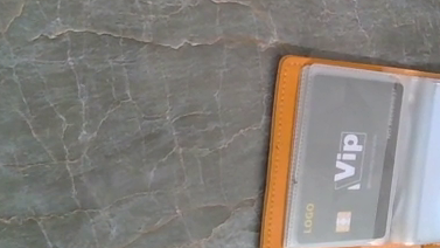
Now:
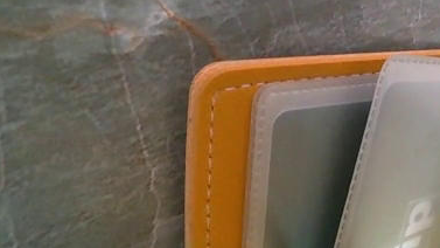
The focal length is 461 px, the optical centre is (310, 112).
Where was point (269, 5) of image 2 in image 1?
[310, 40]
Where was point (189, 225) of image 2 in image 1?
[276, 113]
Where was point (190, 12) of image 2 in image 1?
[283, 40]
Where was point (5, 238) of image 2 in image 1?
[218, 106]
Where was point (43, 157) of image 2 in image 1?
[233, 81]
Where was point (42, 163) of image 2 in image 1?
[233, 83]
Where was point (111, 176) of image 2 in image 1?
[252, 93]
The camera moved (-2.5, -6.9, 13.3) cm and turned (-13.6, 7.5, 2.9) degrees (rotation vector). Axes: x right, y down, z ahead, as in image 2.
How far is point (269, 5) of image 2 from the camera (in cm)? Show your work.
Match in image 1: (310, 40)
Lens distortion: small
Corrected for the turn = (310, 40) rotated by (13.6, -7.5, -2.9) degrees = (240, -78)
Shift in y = -78 - 5 = -83 px
Pixels from centre = -78 - 112 = -190 px
Depth = (focal length * move down - pixels from centre * move ahead) / shift = (461 * (-6.9) - (-190) * 13.3) / (-83) = (-3180.9 - (-2527)) / (-83) = -653.9 / (-83) = 7.9 cm
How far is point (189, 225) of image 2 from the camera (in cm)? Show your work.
Match in image 1: (276, 113)
Lens distortion: small
Corrected for the turn = (276, 113) rotated by (13.6, -7.5, -2.9) degrees = (210, 4)
Shift in y = 4 - 225 = -221 px
Pixels from centre = 4 - 112 = -108 px
Depth = (focal length * move down - pixels from centre * move ahead) / shift = (461 * (-6.9) - (-108) * 13.3) / (-221) = (-3180.9 - (-1436.4)) / (-221) = -1744.5 / (-221) = 7.9 cm
